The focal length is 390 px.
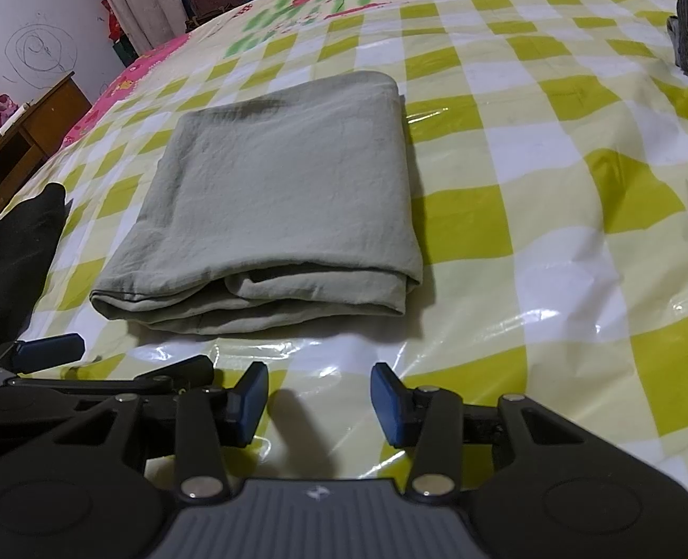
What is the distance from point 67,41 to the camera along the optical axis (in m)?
1.536

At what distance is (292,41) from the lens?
1.677 ft

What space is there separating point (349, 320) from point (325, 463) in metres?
0.067

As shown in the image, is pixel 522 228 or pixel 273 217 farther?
pixel 273 217

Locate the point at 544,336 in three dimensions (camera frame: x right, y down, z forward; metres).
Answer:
(0.081, 0.022, 0.142)

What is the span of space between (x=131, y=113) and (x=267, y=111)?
0.429 meters

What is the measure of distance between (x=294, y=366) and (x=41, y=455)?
5.26 inches

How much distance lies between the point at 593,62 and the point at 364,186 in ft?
0.835

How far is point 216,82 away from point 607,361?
59.6 cm

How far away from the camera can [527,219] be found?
0.595 feet

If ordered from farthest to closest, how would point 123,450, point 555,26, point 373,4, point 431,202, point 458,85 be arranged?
point 373,4, point 555,26, point 458,85, point 431,202, point 123,450

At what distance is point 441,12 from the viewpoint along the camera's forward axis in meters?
0.436

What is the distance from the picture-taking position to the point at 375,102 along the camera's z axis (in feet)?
0.844

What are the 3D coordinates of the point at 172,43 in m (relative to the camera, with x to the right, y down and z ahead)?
(-0.573, -0.815, 1.073)

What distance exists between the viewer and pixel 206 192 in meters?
0.256

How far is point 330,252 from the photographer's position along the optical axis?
0.169 m

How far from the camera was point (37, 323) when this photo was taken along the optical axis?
0.302 metres

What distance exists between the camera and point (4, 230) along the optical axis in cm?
38.7

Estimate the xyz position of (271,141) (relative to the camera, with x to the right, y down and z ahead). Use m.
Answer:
(-0.051, -0.099, 0.266)

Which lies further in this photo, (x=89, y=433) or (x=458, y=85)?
(x=458, y=85)

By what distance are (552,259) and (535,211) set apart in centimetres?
3.4

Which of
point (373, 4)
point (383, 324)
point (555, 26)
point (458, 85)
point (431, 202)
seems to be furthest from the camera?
point (373, 4)
